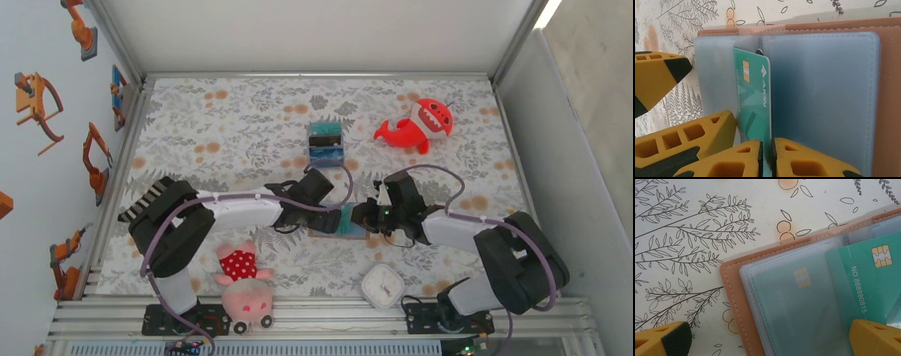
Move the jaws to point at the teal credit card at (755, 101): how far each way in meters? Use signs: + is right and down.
-0.006, -0.017
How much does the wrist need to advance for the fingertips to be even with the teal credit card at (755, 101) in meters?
0.014
